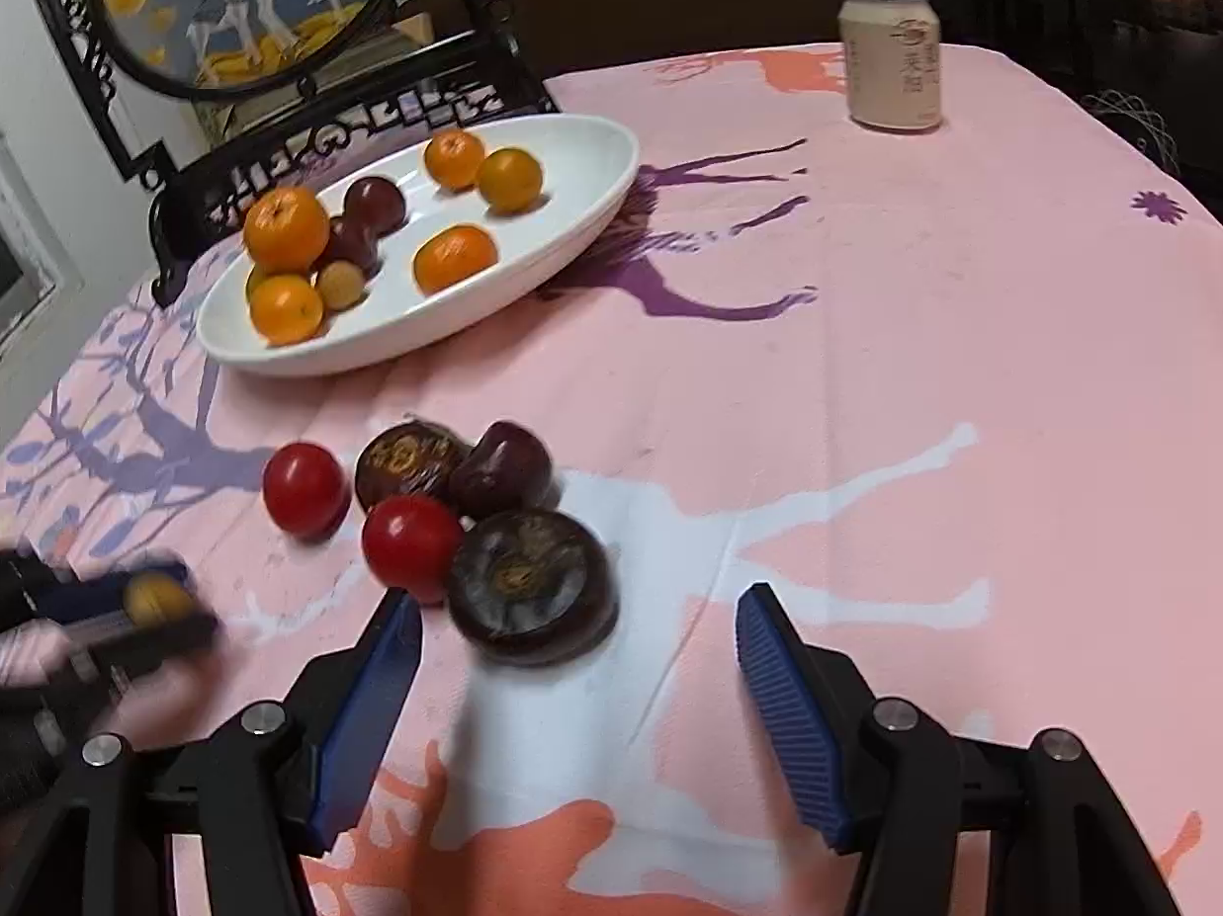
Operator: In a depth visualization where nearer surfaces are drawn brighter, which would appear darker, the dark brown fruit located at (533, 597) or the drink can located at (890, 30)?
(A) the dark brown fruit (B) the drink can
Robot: B
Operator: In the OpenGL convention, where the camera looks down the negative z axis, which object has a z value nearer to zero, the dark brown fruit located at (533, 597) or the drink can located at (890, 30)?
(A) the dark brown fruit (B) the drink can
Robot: A
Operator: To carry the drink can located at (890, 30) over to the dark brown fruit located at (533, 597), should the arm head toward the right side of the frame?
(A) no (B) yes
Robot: A
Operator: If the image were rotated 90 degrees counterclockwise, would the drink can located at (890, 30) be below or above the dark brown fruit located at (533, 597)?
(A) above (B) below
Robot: A
